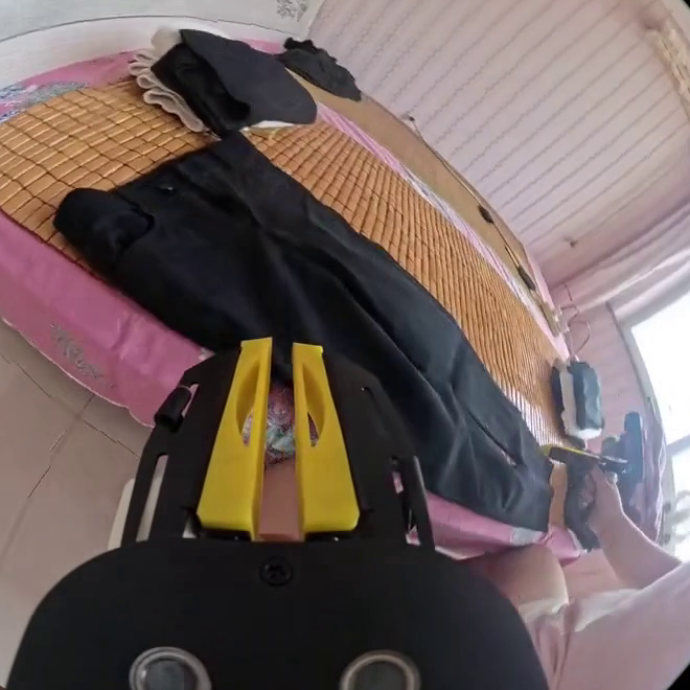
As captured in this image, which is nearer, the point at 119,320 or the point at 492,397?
the point at 119,320

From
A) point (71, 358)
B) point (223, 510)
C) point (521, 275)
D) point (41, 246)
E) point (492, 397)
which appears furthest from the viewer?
point (521, 275)

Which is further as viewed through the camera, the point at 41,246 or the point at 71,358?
the point at 71,358

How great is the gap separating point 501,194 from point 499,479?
7.084ft

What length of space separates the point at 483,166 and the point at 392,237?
1.80 meters

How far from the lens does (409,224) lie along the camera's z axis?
753 mm

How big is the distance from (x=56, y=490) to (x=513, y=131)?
9.259 feet

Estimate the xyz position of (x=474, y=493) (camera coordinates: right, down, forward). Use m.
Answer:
(0.231, 0.251, 0.453)

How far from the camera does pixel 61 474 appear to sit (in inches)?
17.06

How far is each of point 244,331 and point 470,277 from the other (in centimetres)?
81.1

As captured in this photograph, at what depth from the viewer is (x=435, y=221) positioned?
3.027ft

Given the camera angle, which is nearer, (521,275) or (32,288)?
(32,288)

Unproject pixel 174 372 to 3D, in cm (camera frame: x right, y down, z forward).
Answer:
(-17.5, 3.0, 26.9)

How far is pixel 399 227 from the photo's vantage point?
70.0 centimetres

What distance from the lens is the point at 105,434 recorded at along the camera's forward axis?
21.46 inches

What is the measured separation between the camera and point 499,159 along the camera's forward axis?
173.2cm

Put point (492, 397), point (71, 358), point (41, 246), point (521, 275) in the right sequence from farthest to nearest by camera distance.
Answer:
point (521, 275)
point (492, 397)
point (71, 358)
point (41, 246)

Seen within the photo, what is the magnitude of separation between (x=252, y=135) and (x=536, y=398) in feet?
3.57

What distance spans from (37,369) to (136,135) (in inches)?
24.64

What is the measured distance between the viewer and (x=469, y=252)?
3.263 feet

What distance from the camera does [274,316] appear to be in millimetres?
313

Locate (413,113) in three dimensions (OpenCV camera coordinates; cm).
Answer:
(53.6, -154.2, 162.6)

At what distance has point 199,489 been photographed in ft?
0.20
